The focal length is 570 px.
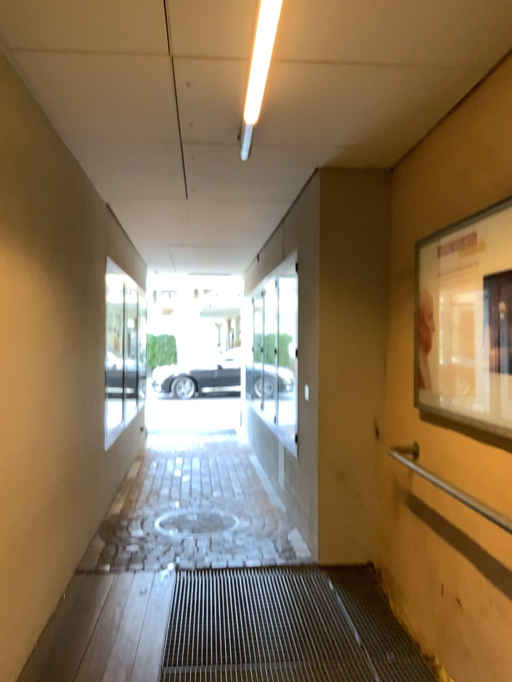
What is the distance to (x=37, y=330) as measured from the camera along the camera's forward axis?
8.71 feet

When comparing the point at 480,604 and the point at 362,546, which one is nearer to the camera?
the point at 480,604

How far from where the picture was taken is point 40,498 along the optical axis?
2.78m

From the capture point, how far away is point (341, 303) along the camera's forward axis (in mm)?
3736

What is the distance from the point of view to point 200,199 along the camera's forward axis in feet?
14.4

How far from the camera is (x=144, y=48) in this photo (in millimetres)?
2189

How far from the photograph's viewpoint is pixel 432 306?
114 inches

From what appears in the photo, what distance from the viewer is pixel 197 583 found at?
11.2ft

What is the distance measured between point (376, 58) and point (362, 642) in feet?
8.62

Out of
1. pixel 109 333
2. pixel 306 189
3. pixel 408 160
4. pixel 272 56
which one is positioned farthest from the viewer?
pixel 109 333

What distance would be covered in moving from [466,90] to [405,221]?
103 cm

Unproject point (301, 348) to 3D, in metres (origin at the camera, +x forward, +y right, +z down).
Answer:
(4.27, 0.33, 0.07)

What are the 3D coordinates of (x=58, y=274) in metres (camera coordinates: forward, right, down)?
(3.06, -1.06, -0.35)

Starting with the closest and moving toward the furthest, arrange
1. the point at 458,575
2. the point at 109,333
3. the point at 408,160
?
1. the point at 458,575
2. the point at 408,160
3. the point at 109,333

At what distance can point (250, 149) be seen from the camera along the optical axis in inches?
129

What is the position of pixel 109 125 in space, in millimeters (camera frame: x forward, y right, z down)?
(2957, -764, -1106)

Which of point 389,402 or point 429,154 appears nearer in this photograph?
point 429,154

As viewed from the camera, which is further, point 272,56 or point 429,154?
point 429,154

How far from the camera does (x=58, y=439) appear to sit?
3107 millimetres

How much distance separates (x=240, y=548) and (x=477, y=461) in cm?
213

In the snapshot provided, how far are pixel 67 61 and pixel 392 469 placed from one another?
2.74 m

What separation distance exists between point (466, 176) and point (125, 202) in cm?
280

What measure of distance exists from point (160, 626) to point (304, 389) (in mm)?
1907
